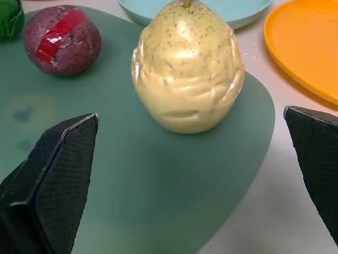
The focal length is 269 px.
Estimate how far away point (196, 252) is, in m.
0.13
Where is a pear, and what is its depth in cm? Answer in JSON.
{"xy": [186, 66], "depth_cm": 14.0}
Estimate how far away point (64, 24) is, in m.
0.20
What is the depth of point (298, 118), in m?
0.09
